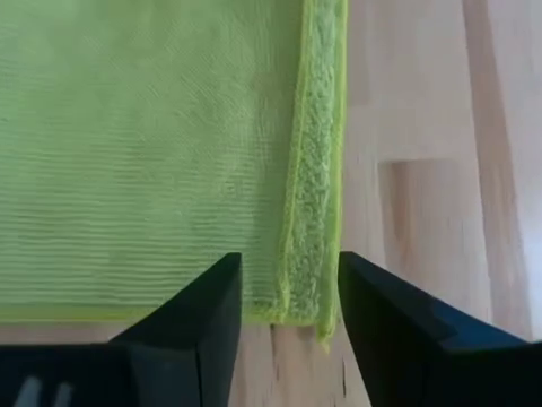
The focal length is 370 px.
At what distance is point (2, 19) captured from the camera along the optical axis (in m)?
0.116

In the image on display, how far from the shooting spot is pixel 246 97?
0.429 feet

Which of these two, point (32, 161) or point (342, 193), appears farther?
point (342, 193)

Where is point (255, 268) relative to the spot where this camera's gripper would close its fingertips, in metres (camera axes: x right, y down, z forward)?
(-0.011, 0.003, 0.015)

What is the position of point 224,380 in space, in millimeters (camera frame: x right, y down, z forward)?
(-11, 40, 82)

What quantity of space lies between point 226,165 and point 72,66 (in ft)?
0.200

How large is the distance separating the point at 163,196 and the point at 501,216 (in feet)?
0.439

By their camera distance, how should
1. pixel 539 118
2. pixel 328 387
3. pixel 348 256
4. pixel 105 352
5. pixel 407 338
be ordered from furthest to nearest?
pixel 539 118 > pixel 328 387 > pixel 348 256 > pixel 407 338 > pixel 105 352

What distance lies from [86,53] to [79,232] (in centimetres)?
6.0

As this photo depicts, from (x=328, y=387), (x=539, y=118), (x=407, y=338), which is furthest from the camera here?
(x=539, y=118)

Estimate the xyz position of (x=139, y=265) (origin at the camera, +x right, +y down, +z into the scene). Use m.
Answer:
(-0.043, 0.020, 0.117)

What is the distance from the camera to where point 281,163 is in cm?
12.9

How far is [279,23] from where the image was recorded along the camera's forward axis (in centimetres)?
13.3

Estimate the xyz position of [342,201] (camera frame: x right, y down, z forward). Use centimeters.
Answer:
(2.7, -0.1, 13.8)

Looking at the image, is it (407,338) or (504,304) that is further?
(504,304)

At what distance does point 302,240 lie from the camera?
0.414 ft

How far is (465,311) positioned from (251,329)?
8.6 cm

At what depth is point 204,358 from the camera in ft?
0.209

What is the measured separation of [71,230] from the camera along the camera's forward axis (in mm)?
115

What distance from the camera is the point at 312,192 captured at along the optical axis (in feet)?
0.421

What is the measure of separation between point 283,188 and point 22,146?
8.7 cm

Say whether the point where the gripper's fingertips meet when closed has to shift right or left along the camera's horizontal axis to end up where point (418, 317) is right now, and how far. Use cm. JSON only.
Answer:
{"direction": "right", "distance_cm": 2.0}

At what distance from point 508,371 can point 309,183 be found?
3.49 inches

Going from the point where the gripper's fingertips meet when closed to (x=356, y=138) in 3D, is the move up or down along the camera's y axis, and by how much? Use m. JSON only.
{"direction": "up", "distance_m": 0.044}

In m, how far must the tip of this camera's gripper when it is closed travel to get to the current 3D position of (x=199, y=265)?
0.033

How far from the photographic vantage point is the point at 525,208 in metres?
0.155

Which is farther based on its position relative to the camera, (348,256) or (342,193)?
(342,193)
